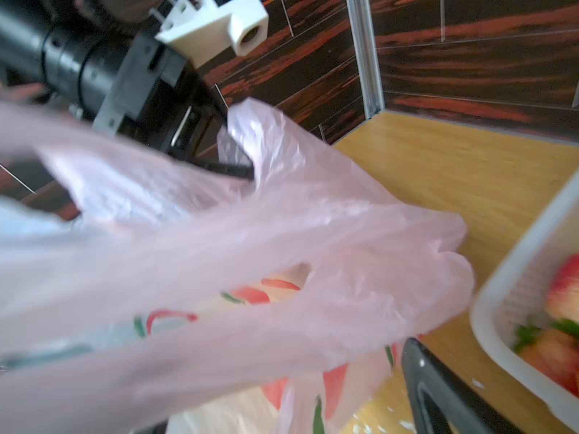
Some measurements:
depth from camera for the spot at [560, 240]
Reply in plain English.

The spot at [560, 240] sits about 231 mm away.

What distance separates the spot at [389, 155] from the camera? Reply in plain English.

Its depth is about 566 mm.

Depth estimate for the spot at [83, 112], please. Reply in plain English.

Estimated at 176 mm.

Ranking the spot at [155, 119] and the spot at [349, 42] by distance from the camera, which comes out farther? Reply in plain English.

Looks like the spot at [349, 42].

